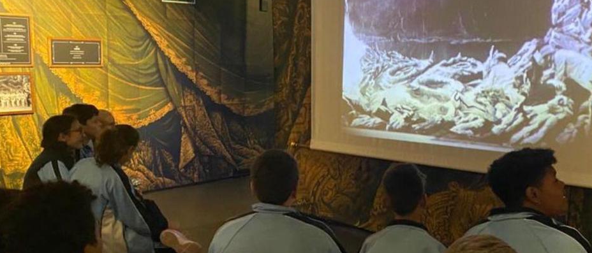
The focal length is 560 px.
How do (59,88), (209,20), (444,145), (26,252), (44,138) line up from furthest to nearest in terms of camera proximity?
(209,20), (59,88), (444,145), (44,138), (26,252)

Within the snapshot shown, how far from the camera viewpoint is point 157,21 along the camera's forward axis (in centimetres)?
653

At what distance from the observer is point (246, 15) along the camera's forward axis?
727cm

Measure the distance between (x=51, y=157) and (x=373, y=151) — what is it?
2613 millimetres

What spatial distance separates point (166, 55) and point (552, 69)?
4414 millimetres

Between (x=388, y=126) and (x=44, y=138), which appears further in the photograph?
(x=388, y=126)

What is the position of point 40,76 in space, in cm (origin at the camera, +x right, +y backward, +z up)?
(-254, -573, 50)

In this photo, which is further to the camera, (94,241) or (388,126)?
(388,126)

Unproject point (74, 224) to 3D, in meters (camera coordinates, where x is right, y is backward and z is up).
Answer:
(-0.54, -1.41, -0.24)

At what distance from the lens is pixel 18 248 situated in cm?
139

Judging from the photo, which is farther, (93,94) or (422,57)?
(93,94)

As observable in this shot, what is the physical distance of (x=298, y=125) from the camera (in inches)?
219

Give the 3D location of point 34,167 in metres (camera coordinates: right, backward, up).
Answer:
(-1.45, -3.20, -0.23)

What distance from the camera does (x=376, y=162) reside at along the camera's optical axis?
498cm

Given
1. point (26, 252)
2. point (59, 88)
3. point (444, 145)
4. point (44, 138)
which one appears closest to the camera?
point (26, 252)

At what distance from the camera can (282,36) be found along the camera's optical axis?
18.5 feet

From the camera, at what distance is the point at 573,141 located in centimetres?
363

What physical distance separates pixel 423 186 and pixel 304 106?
11.1 feet

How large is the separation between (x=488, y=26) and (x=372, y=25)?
1.08m

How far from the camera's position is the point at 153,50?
6.56 meters

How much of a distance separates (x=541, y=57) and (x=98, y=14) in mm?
4519

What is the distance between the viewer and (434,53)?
170 inches

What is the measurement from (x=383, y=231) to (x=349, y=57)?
3.10 m
